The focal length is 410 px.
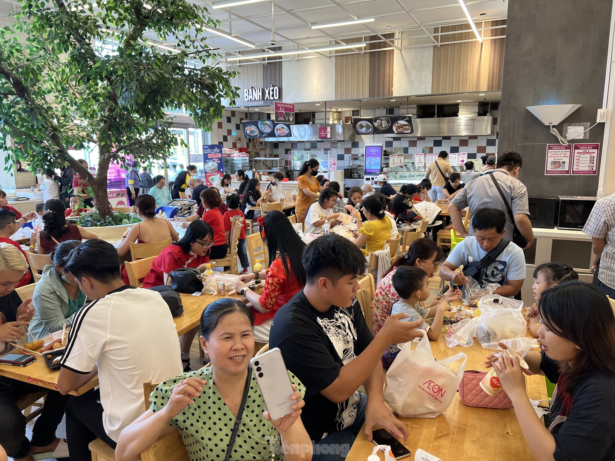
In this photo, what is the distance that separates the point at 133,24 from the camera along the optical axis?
14.9ft

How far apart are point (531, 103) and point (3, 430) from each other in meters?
5.23

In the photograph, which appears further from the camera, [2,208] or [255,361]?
[2,208]

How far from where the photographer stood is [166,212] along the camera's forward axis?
715 cm

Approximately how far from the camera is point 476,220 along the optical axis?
2.81m

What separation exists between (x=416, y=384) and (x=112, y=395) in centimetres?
124

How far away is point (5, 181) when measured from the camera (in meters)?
8.13

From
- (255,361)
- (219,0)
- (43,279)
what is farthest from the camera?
(219,0)

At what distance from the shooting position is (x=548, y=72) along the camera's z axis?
14.5ft

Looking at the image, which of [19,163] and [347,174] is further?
[347,174]

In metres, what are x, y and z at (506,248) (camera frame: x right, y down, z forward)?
(1.38, 0.12, 2.87)

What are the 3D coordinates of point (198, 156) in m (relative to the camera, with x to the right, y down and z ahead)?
(-3.79, -2.56, 14.37)

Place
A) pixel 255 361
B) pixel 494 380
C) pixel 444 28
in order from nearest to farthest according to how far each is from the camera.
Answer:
pixel 255 361 < pixel 494 380 < pixel 444 28

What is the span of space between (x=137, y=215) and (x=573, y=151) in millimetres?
5474

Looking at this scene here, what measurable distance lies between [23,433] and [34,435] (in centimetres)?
13

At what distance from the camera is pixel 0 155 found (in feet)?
25.9

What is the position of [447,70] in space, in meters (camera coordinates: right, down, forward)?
(3.44, -3.94, 10.19)

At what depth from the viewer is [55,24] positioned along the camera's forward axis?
422 cm

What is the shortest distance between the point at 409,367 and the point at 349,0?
28.1ft

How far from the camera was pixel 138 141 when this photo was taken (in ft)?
17.0

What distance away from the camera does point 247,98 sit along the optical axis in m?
13.2

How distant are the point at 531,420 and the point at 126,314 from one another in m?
1.53
